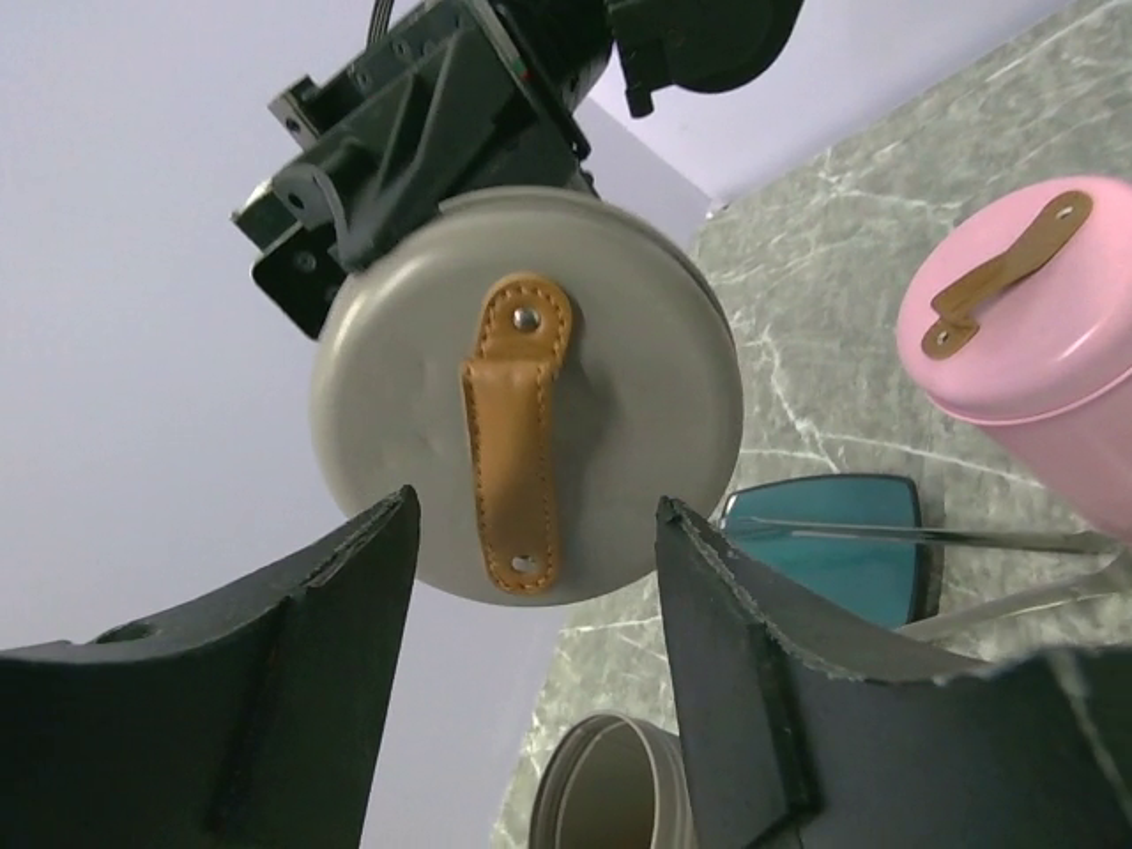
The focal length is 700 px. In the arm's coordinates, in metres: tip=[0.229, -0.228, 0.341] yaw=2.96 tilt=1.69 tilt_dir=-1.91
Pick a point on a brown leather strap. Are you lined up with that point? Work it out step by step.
Brown leather strap: pixel (513, 367)
Spot straight below the gripper: right of the picture
Error right in the picture ≈ 0.017 m, after correcting for the viewing angle (in raw pixels, the point is left of the landing spot)
Error up in the picture ≈ 0.017 m
Picture right, in the arm's axes = (cos(yaw), sin(yaw)) = (cos(2.96), sin(2.96)) = (-0.984, 0.181)
Picture up, in the arm's axes = (-sin(yaw), cos(yaw)) = (-0.181, -0.984)
Move = error right × picture right + error up × picture up = 0.017 × (-0.984, 0.181) + 0.017 × (-0.181, -0.984) = (-0.020, -0.014) m
New position = tip + move = (0.229, -0.228) + (-0.020, -0.014) = (0.209, -0.242) m
Length of the move = √((-0.020)² + (-0.014)²) = 0.024 m
Lined up (within 0.02 m)? 0.024 ≥ 0.02, so no
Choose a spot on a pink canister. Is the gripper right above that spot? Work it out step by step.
Pink canister: pixel (1016, 310)
Spot straight below the gripper: right of the picture
Error right in the picture ≈ 0.089 m, after correcting for the viewing angle (in raw pixels, the point is left of the landing spot)
Error up in the picture ≈ 0.139 m
Picture right, in the arm's axes = (cos(yaw), sin(yaw)) = (cos(2.96), sin(2.96)) = (-0.984, 0.181)
Picture up, in the arm's axes = (-sin(yaw), cos(yaw)) = (-0.181, -0.984)
Move = error right × picture right + error up × picture up = 0.089 × (-0.984, 0.181) + 0.139 × (-0.181, -0.984) = (-0.113, -0.121) m
New position = tip + move = (0.229, -0.228) + (-0.113, -0.121) = (0.116, -0.349) m
Length of the move = √((-0.113)² + (-0.121)²) = 0.166 m
Lined up (within 0.02 m)? 0.166 ≥ 0.02, so no
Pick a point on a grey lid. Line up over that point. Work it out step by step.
Grey lid: pixel (646, 390)
Spot straight below the gripper: right of the picture
Error right in the picture ≈ 0.026 m, after correcting for the viewing angle (in raw pixels, the point is left of the landing spot)
Error up in the picture ≈ 0.026 m
Picture right, in the arm's axes = (cos(yaw), sin(yaw)) = (cos(2.96), sin(2.96)) = (-0.984, 0.181)
Picture up, in the arm's axes = (-sin(yaw), cos(yaw)) = (-0.181, -0.984)
Move = error right × picture right + error up × picture up = 0.026 × (-0.984, 0.181) + 0.026 × (-0.181, -0.984) = (-0.030, -0.021) m
New position = tip + move = (0.229, -0.228) + (-0.030, -0.021) = (0.199, -0.249) m
Length of the move = √((-0.030)² + (-0.021)²) = 0.037 m
Already lined up (within 0.02 m)? 0.037 ≥ 0.02, so no
